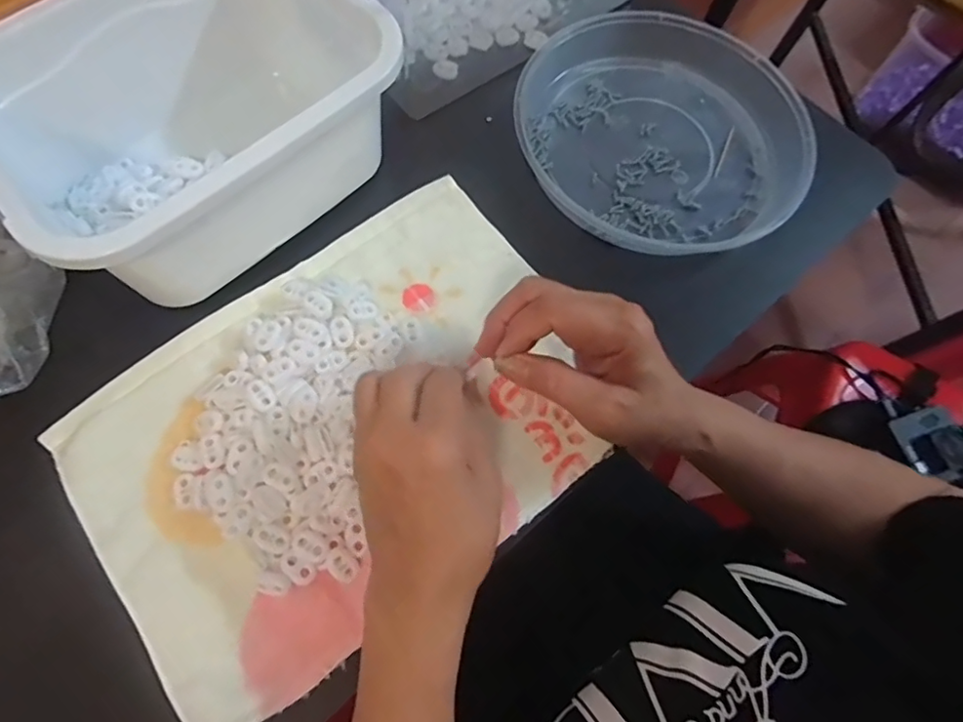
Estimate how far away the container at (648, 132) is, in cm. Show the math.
Endpoints: (516, 132), (815, 132)
True size ≈ 24.7 cm
Apparent size = 815 − 516 = 299 px
Focal length ≈ 560 px
Depth = focal length × true size ÷ apparent size = 560 × 24.7 ÷ 299 = 46.3 cm
